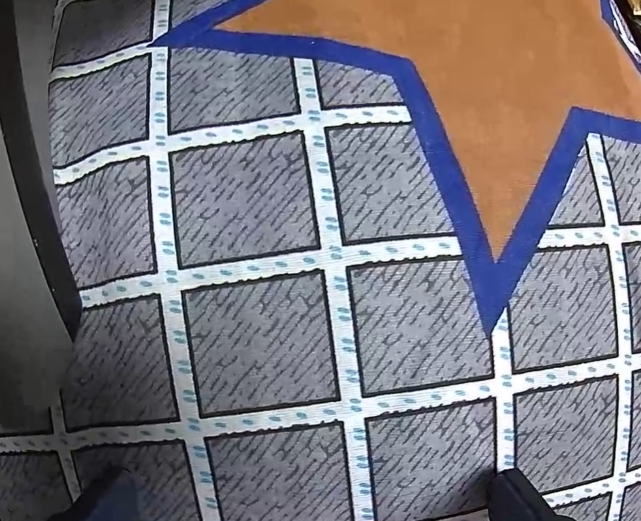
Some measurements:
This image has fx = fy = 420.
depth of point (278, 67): 0.13 metres
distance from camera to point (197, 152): 0.12 metres
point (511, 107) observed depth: 0.13 metres
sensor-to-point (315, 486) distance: 0.11 metres
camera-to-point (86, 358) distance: 0.11 metres
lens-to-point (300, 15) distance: 0.13 metres
